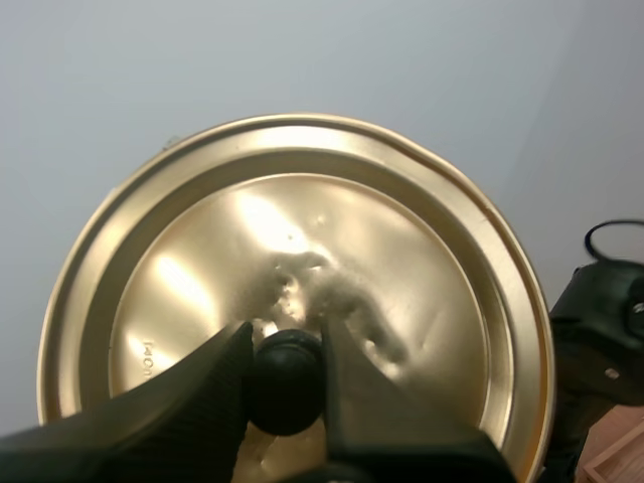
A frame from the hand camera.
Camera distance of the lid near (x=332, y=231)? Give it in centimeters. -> 14.1 cm or so.
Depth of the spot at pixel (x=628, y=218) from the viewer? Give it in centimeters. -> It's roughly 57.2 cm from the lens.
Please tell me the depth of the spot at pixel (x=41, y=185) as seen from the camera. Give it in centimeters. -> The spot at pixel (x=41, y=185) sits about 34.7 cm away.
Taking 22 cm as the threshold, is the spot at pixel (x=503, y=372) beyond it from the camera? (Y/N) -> N
